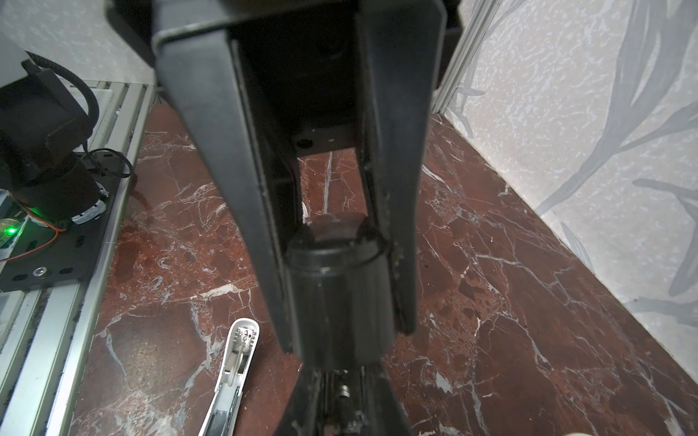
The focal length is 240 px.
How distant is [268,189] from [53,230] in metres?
0.371

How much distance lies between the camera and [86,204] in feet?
0.946

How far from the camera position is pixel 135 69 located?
48.5cm

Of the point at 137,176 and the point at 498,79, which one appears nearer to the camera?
the point at 137,176

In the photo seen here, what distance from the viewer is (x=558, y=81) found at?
483 mm

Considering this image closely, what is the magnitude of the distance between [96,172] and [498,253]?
0.618 meters

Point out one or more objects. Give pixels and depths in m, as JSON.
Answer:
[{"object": "white stapler", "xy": [232, 362], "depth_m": 0.232}, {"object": "black cylinder", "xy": [336, 287], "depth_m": 0.052}]

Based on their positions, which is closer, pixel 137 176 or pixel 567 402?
pixel 567 402

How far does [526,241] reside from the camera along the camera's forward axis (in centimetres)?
44.7

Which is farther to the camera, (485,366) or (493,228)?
(493,228)

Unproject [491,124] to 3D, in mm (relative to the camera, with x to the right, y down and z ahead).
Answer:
(381, -224, 617)

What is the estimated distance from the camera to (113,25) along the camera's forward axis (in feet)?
0.209

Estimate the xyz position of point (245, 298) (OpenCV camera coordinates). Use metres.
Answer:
(-0.110, 0.086, 0.287)

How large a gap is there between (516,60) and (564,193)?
297 mm

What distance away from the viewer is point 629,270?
1.370ft

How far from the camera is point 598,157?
441 mm

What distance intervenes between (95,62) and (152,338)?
519mm

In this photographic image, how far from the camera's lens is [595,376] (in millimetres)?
315
